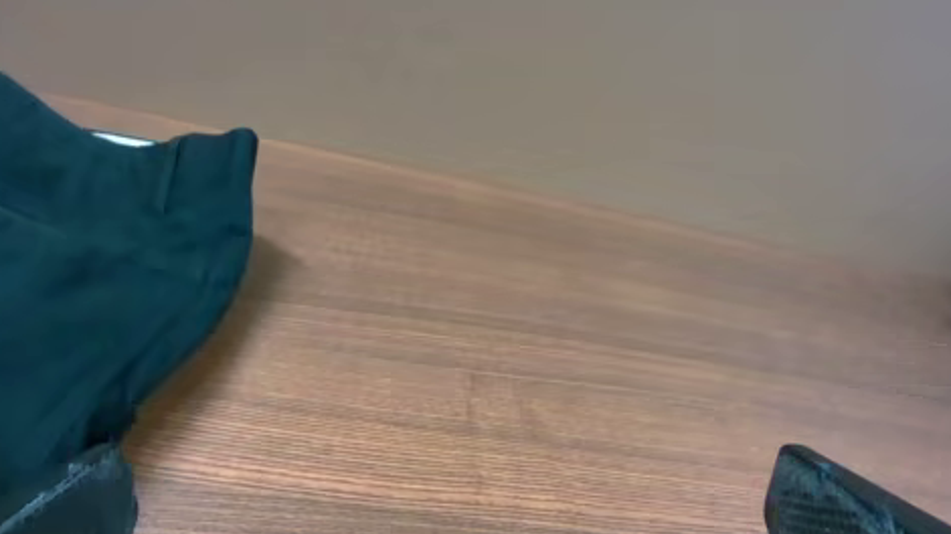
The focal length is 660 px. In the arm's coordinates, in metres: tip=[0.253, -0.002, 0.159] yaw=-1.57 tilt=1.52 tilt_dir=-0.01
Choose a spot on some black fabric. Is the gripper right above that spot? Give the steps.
Black fabric: at (31, 247)
Where the gripper would land: below the image
Error right in the image ≈ -0.184 m
Error up in the image ≈ 0.215 m
Image right, in the arm's axes = (cos(yaw), sin(yaw)) = (cos(-1.57), sin(-1.57)) = (0.001, -1.000)
Image up, in the arm's axes = (-sin(yaw), cos(yaw)) = (1.000, 0.001)
Move = error right × image right + error up × image up = -0.184 × (0.001, -1.000) + 0.215 × (1.000, 0.001) = (0.215, 0.184) m
New position = tip + move = (0.253, -0.002) + (0.215, 0.184) = (0.468, 0.182) m
Distance to move = √(0.215² + 0.184²) = 0.283 m
Lined up (within 0.02 m)? 0.283 ≥ 0.02, so no
